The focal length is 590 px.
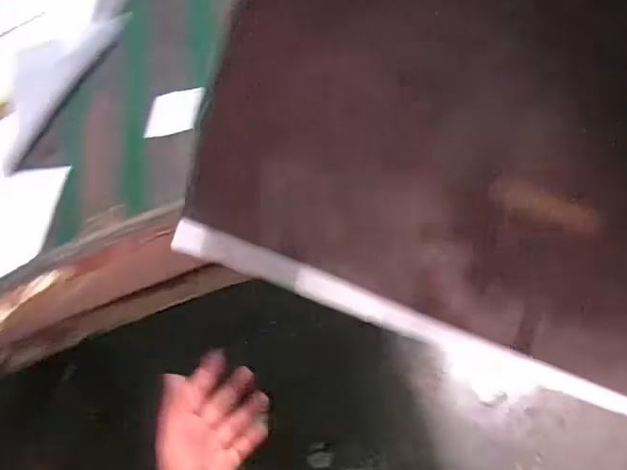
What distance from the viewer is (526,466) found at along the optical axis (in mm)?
1158

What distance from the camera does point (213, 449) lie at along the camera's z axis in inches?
20.34

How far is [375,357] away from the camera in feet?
4.231

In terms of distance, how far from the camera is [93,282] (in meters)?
0.673

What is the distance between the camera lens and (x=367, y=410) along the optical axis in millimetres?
1254

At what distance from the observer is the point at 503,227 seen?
1.278ft

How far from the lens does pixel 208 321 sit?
141.8 centimetres

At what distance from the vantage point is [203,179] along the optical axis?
489 mm

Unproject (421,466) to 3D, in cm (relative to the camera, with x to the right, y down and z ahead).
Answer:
(22.3, 50.0, 118.3)

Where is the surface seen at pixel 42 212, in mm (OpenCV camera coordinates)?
(-369, -48, 730)

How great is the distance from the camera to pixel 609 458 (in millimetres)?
1112
